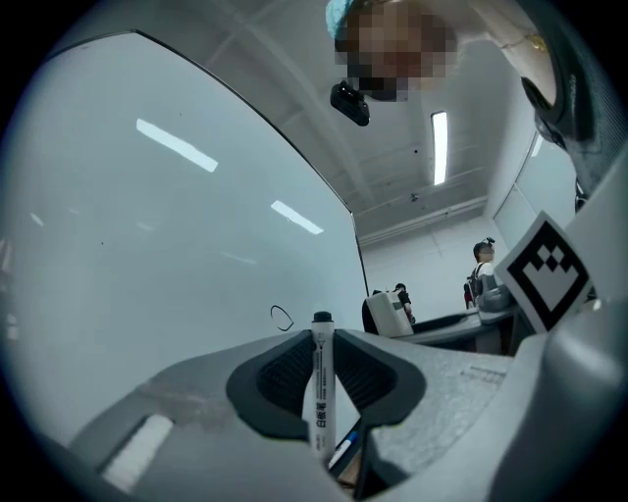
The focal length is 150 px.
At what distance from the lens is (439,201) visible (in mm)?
2679

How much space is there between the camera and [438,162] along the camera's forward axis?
200.0cm

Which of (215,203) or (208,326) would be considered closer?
(208,326)

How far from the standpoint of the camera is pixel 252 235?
25.8 cm

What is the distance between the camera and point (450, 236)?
8.709ft

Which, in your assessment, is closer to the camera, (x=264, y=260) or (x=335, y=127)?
(x=264, y=260)

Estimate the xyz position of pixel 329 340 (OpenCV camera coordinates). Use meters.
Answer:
(0.010, 0.065, 0.100)

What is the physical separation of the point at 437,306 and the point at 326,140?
3.703 meters

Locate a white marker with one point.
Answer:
[321, 392]

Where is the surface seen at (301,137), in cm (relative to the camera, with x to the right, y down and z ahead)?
(-22.8, -180.5, 195.7)

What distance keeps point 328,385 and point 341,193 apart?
10.381 feet

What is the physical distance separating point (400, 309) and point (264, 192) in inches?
13.24

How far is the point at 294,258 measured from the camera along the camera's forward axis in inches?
13.43

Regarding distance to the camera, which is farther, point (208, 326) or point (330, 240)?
point (330, 240)

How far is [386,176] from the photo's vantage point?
2.518 metres

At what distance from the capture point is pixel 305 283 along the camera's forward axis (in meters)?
0.347

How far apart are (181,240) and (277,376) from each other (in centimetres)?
19.8

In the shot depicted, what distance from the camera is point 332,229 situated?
0.582 m
